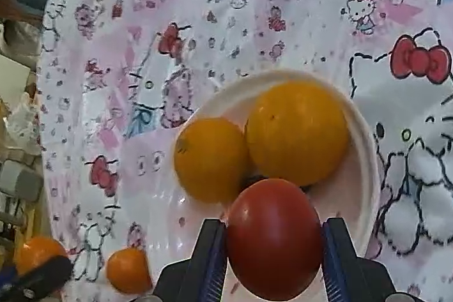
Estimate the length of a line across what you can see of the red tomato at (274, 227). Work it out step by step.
True size ≈ 4.0 cm
Edge pixels: (274, 179), (274, 301)
Size in pixels = 301 - 179 = 122 px
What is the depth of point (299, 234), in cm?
11.6
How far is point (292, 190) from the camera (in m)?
0.126
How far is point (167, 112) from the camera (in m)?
0.373
